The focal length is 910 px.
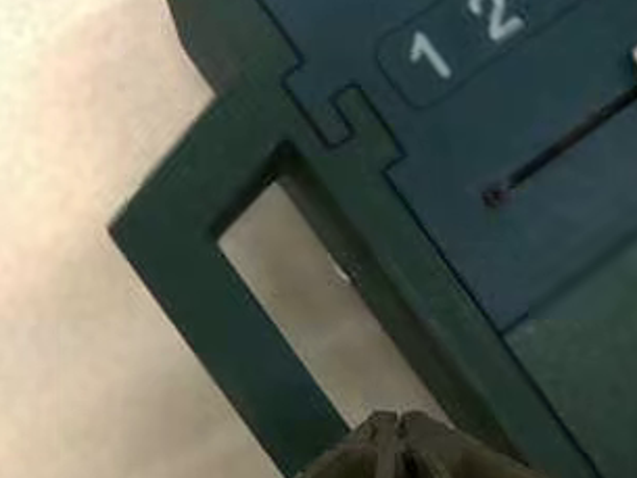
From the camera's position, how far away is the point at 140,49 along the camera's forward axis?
0.24 metres

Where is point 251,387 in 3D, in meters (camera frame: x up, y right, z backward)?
(-0.027, -0.012, -0.165)

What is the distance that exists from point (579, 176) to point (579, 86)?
0.02 metres

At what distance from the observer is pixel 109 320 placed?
23.5 centimetres

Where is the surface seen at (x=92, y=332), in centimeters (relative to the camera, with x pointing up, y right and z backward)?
(-2.5, -5.8, -23.5)

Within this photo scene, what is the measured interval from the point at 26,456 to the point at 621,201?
0.16 meters

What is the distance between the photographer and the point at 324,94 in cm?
16.8

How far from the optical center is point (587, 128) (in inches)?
6.76

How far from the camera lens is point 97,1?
0.24 m

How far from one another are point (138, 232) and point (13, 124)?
0.09 metres

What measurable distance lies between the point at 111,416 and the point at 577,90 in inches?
5.52

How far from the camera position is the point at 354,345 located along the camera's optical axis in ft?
0.72

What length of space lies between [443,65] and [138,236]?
0.07 metres

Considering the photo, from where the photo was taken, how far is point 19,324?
9.22 inches

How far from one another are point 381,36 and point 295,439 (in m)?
0.08

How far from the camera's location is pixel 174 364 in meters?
0.23

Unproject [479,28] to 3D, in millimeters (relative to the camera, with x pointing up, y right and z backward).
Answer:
(39, 30, -171)

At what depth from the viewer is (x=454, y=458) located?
0.383ft
